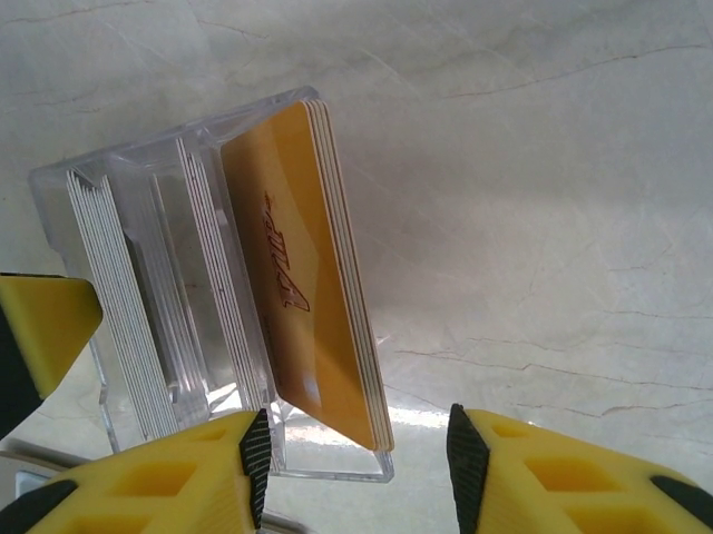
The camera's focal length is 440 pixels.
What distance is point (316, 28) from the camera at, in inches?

6 in

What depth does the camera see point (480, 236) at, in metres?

0.16 m

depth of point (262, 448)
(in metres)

0.09 m

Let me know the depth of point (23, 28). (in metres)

0.17 m

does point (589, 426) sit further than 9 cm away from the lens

yes

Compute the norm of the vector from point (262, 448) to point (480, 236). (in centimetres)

11 cm

